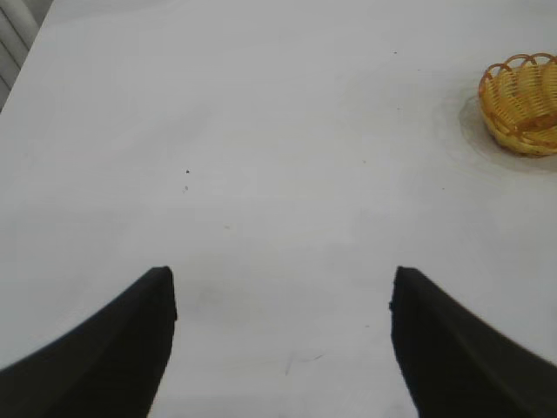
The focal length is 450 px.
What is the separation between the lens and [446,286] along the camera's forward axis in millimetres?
365

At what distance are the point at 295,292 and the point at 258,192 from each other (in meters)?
0.104

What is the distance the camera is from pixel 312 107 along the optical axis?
0.484 m

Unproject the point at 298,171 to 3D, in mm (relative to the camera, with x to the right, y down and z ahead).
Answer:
(13, -26, 435)

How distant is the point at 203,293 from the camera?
0.363 meters

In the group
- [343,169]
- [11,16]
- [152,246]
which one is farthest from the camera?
[11,16]

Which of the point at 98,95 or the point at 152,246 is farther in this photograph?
the point at 98,95

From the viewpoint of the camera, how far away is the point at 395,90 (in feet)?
1.643

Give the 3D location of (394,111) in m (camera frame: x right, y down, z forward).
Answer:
(0.118, -0.092, 0.482)

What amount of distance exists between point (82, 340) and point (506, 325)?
0.343 metres

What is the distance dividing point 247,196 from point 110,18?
1.093 ft

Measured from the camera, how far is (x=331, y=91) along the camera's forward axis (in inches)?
19.68

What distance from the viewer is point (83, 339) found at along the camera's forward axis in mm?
84

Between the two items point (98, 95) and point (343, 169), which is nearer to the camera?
point (343, 169)

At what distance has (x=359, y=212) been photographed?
407 mm

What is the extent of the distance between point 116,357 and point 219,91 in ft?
1.459

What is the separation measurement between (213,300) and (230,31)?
0.351 m

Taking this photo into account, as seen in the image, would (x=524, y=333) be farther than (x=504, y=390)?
Yes

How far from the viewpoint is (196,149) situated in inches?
17.70

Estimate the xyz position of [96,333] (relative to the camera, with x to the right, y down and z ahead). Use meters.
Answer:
(-0.036, 0.026, 0.086)

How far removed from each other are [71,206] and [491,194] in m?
0.385

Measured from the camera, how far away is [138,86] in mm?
502

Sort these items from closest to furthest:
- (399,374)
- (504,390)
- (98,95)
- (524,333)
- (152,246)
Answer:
(504,390) < (399,374) < (524,333) < (152,246) < (98,95)
